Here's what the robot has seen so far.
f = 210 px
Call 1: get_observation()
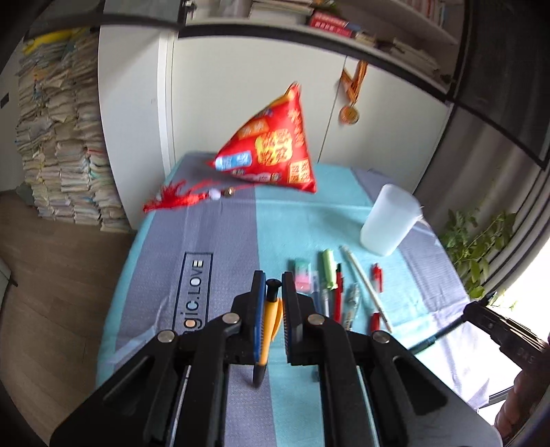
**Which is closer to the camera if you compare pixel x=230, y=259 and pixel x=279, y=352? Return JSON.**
{"answer": "pixel x=279, y=352"}

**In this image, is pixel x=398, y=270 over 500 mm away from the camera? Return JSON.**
{"answer": false}

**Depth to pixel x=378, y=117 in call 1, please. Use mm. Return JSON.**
{"answer_mm": 618}

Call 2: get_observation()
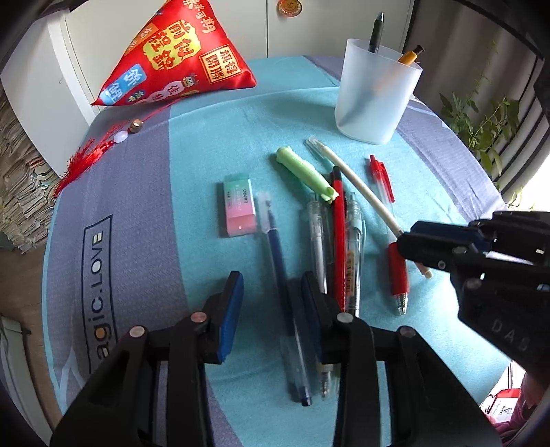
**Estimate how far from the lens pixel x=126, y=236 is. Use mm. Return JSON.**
{"answer_mm": 138}

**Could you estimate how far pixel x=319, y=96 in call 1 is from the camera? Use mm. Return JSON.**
{"answer_mm": 568}

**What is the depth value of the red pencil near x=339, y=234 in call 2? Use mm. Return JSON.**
{"answer_mm": 130}

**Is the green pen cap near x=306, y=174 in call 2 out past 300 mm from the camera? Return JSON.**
{"answer": false}

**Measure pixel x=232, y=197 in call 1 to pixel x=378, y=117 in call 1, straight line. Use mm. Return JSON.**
{"answer_mm": 610}

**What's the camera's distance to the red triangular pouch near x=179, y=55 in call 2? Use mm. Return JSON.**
{"answer_mm": 160}

